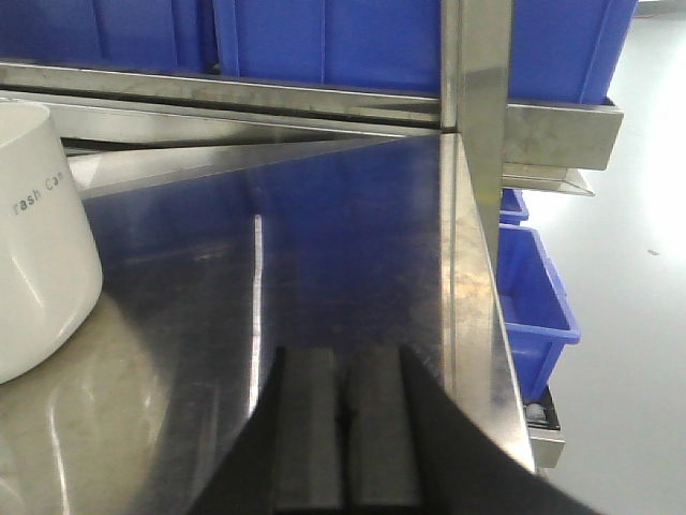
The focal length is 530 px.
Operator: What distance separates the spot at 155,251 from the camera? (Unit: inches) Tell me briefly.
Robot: 15.4 inches.
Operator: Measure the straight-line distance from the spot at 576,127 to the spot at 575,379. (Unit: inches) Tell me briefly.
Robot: Around 31.5 inches, point to point.
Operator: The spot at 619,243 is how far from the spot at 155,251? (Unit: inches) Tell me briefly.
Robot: About 62.0 inches apart.
